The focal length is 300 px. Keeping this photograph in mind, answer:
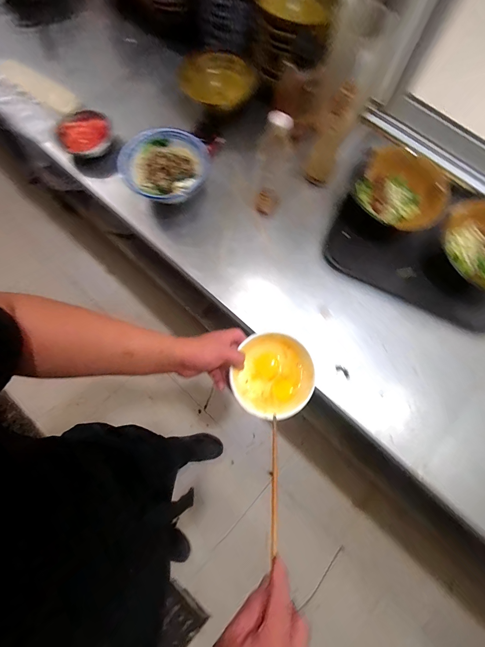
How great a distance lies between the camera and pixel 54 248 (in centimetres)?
142.2

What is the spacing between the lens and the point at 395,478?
1.182 metres

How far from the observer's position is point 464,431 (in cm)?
62.8

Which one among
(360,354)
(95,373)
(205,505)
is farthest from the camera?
(205,505)

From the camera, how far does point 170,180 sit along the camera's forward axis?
678 millimetres

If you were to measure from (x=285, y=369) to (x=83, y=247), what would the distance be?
4.249 feet

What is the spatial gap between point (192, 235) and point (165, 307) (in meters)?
0.515

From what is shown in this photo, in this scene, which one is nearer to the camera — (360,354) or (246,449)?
(360,354)

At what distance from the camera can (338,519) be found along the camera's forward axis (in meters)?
1.245

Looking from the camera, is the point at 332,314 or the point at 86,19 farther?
the point at 86,19

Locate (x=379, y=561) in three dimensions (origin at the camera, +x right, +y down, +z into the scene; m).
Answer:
(0.557, 0.972, 1.206)

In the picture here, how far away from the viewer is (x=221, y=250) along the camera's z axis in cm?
71.2

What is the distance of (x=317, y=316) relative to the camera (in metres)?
0.684

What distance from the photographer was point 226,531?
120.8 cm

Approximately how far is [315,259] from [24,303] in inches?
23.16

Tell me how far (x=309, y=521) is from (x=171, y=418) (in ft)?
2.423

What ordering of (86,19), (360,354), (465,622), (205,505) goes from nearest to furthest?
(360,354), (86,19), (205,505), (465,622)

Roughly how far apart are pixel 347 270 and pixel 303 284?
0.113m

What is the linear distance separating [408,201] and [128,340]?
68.2 cm

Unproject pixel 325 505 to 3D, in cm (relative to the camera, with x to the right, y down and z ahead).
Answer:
(35.5, 77.1, 125.7)

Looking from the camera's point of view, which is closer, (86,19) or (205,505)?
(86,19)

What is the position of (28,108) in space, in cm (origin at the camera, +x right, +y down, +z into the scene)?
(-55.6, -55.8, 76.7)

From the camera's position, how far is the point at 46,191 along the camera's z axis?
1215 mm
